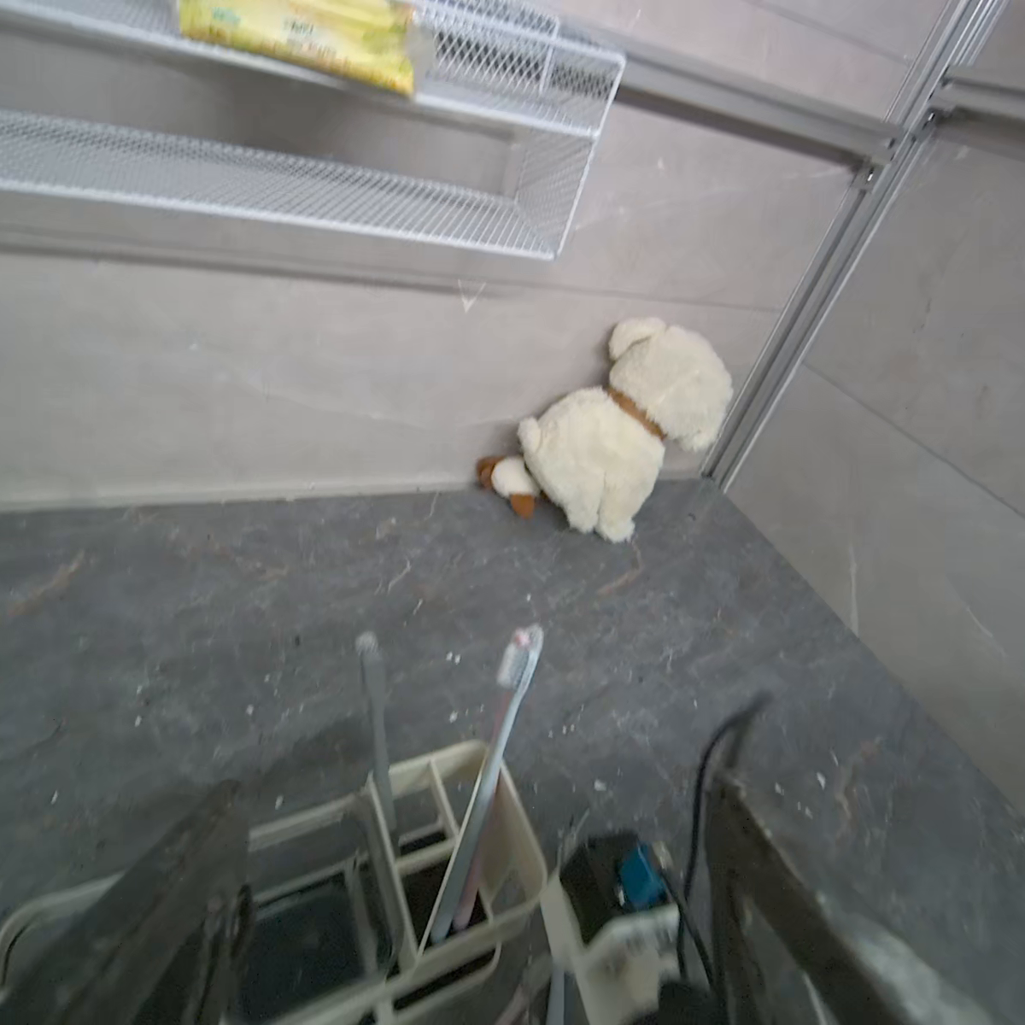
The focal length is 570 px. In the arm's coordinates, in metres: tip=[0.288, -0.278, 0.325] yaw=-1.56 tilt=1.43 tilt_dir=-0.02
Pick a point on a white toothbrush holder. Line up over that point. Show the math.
White toothbrush holder: at (513, 828)
Where the gripper would land: below the picture
Offset right in the picture ≈ 0.071 m
Offset up in the picture ≈ 0.106 m
Picture right, in the arm's axes = (cos(yaw), sin(yaw)) = (cos(-1.56), sin(-1.56)) = (0.011, -1.000)
Picture up, in the arm's axes = (-sin(yaw), cos(yaw)) = (1.000, 0.011)
Move = offset right * picture right + offset up * picture up = 0.071 * (0.011, -1.000) + 0.106 * (1.000, 0.011) = (0.107, -0.070) m
New position = tip + move = (0.288, -0.278) + (0.107, -0.070) = (0.395, -0.348) m
Distance to move = sqrt(0.107^2 + (-0.070)^2) = 0.128 m
Already lined up (within 0.02 m)? 0.128 >= 0.02, so no
